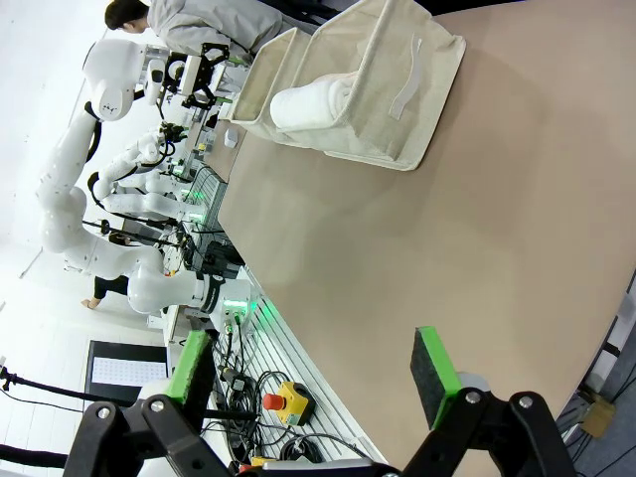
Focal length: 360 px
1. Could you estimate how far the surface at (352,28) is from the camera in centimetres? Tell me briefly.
About 55.3 cm from the camera.
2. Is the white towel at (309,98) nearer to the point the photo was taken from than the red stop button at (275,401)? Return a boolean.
True
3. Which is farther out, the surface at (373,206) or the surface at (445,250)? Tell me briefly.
The surface at (373,206), it's more distant.
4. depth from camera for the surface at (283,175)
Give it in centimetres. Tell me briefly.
About 83.9 cm.
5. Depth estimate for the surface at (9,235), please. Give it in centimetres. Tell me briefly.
377.5 cm, roughly.
